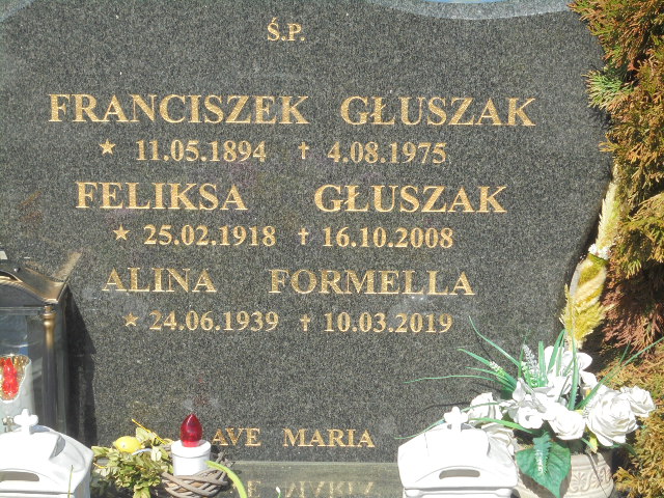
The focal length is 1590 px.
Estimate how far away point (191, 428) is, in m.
2.23
